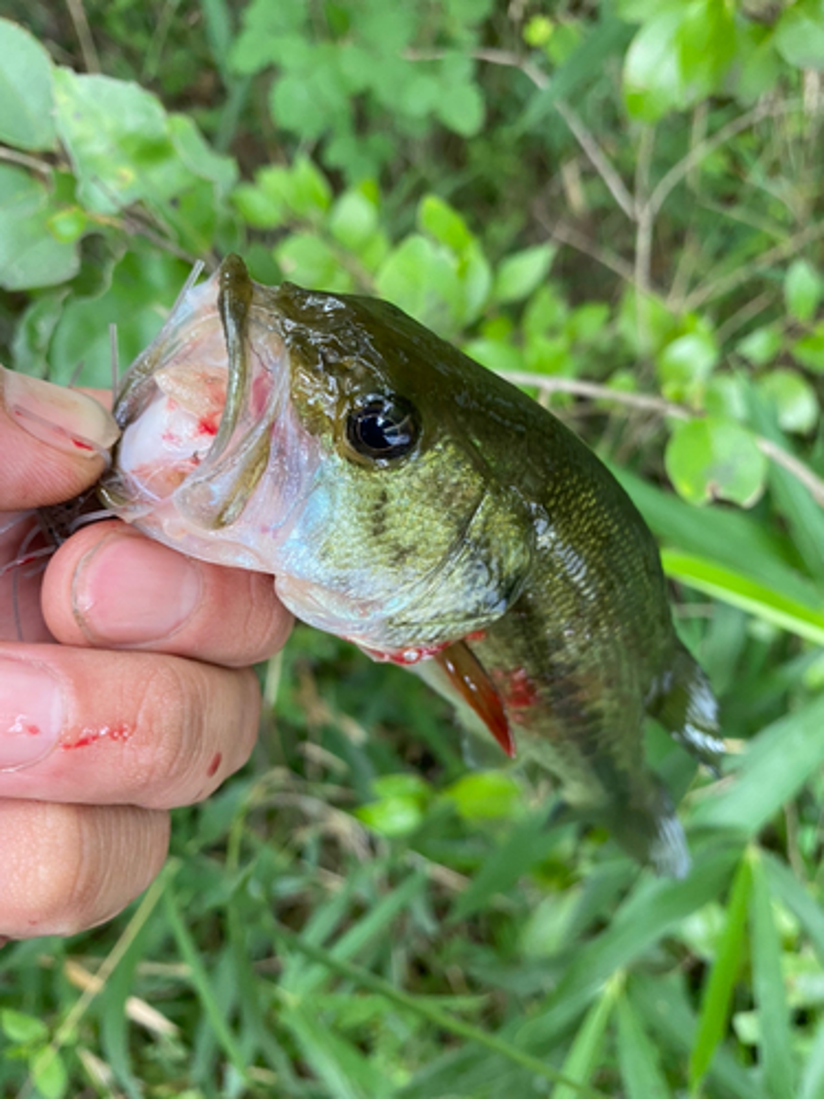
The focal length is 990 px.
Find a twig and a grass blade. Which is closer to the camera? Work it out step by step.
Twig: at (561, 110), depth ≈ 38.5 cm
Grass blade: at (721, 977), depth ≈ 29.9 cm
Comparison: 29.9 < 38.5
Closer to the camera: grass blade
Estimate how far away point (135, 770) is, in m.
0.197
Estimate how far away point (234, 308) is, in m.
0.162
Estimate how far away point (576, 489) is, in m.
0.197
